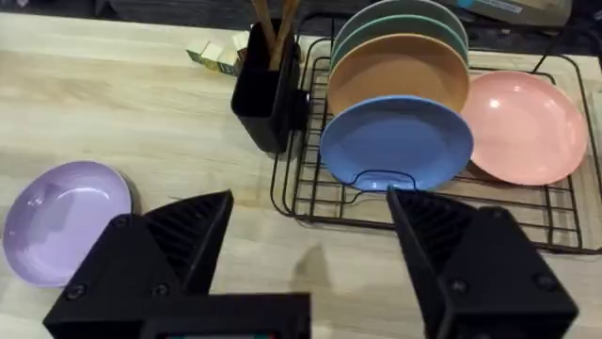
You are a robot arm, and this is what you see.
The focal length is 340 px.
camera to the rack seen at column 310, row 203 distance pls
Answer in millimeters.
Maybe 483 mm.
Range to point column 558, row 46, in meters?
1.603 m from the camera.
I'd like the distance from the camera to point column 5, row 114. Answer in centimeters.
I'd say 57.3 cm.
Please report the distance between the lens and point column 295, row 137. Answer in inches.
It's roughly 20.8 in from the lens.
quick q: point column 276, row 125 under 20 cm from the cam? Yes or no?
no
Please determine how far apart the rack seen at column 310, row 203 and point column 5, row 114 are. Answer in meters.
About 0.534 m.
